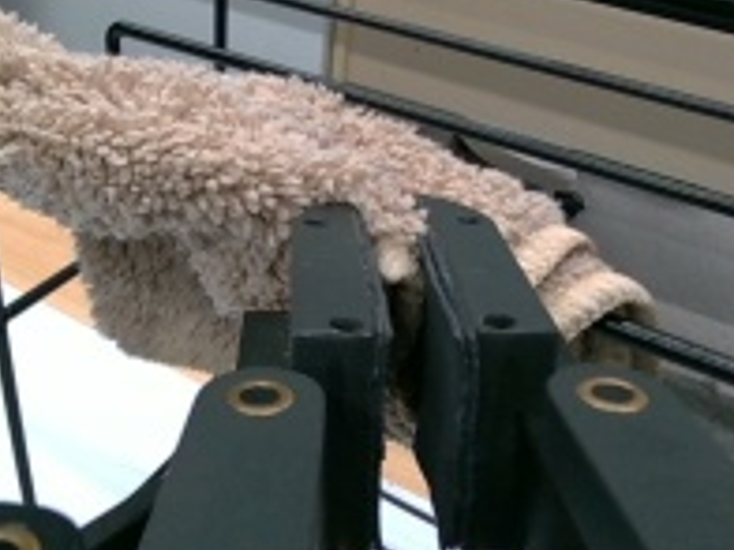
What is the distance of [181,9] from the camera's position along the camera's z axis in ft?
5.256

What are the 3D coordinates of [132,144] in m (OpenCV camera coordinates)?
(-0.035, -0.019, 0.117)

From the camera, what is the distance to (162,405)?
45.8cm

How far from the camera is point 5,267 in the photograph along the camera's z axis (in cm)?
56.3

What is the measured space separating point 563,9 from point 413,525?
3.598 ft

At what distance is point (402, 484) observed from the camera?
0.440m

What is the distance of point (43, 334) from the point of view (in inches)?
19.36

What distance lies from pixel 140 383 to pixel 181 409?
0.032 m

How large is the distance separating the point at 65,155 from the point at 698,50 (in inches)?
51.44

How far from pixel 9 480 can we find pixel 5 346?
0.698 feet

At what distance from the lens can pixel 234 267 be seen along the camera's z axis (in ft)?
0.373

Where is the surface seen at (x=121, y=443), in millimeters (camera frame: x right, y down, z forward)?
(-131, 90, 434)

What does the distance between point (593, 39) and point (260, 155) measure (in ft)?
4.318

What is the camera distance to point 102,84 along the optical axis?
0.136 metres

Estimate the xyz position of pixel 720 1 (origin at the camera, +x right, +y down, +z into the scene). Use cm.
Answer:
(38.1, -29.6, 88.3)

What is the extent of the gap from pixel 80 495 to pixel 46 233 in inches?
10.26

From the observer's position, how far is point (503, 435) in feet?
0.259

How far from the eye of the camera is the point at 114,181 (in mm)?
117
